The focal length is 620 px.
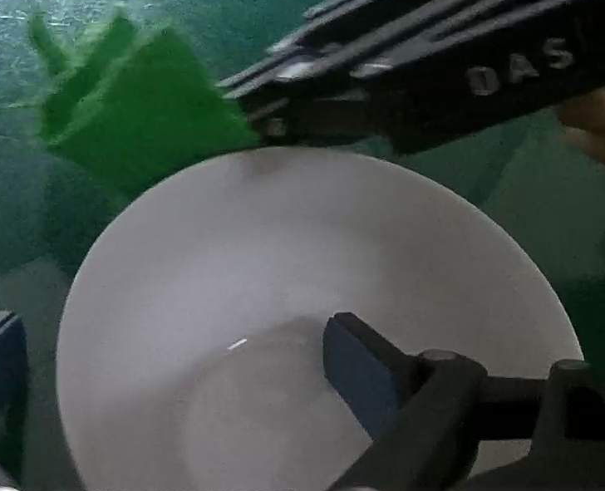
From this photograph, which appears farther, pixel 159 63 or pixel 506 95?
pixel 159 63

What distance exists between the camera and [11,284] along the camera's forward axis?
0.166m

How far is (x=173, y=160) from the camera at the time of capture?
148 millimetres

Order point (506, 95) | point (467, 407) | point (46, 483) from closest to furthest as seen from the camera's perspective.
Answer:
1. point (467, 407)
2. point (506, 95)
3. point (46, 483)

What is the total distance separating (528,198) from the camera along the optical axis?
0.255 meters

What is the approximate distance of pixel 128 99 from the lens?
0.138 meters

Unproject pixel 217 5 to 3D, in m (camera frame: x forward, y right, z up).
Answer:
(0.287, -0.040, 0.118)

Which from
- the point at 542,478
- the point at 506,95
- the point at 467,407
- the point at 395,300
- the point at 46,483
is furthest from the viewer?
the point at 395,300

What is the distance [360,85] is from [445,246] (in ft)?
0.170

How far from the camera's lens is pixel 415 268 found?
157 mm

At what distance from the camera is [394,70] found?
117mm

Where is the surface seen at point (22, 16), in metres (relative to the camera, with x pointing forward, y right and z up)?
(0.246, -0.125, 0.104)

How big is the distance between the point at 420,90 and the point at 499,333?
6.6 centimetres

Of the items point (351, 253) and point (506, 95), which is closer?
point (506, 95)

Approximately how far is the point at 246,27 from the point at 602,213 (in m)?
0.191

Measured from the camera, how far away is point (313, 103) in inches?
5.56

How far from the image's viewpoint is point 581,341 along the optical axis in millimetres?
214

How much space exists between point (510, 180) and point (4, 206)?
203 millimetres

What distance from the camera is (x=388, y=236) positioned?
157mm

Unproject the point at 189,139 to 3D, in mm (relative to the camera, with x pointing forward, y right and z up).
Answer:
(146, -27, 26)

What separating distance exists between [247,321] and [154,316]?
0.027 meters

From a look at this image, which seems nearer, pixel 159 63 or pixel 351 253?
pixel 159 63

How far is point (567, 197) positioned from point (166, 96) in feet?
0.653
